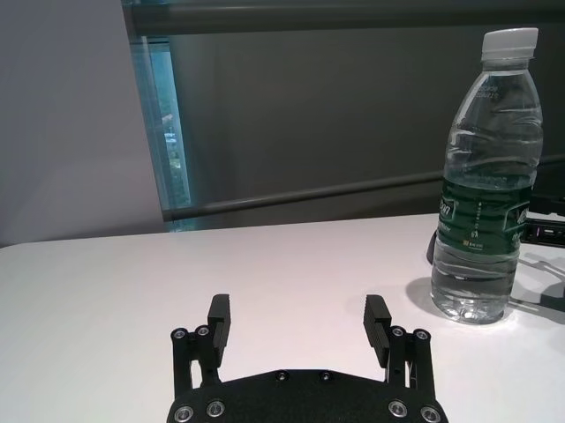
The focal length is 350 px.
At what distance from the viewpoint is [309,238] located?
0.465 meters

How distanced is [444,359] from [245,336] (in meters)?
0.157

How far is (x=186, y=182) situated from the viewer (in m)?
0.918

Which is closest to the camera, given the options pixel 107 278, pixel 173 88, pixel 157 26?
pixel 107 278

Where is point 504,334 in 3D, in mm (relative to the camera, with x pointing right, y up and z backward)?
(182, -100, -278)

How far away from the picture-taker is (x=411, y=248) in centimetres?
42.2

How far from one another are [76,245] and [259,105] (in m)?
0.551

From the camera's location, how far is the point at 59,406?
23.9 cm

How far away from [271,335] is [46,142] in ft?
1.332

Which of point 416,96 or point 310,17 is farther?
point 416,96

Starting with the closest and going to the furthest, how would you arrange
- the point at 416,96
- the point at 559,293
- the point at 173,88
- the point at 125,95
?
the point at 559,293
the point at 125,95
the point at 173,88
the point at 416,96

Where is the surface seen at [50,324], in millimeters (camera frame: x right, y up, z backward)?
(-217, -108, -324)

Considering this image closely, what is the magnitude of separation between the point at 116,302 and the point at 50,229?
24.4 cm

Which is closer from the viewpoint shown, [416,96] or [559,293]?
[559,293]

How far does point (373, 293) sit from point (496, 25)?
0.732 m

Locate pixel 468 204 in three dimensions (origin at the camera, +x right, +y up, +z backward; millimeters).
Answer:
(138, 5, -252)

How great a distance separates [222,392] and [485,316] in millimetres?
262

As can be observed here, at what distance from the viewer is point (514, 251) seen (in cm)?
25.8

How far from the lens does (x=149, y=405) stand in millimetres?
236

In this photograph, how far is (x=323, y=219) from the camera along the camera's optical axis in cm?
102.0

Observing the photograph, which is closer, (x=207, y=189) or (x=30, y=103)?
(x=30, y=103)

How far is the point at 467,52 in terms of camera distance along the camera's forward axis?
91.2 centimetres

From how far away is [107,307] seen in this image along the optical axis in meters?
0.346
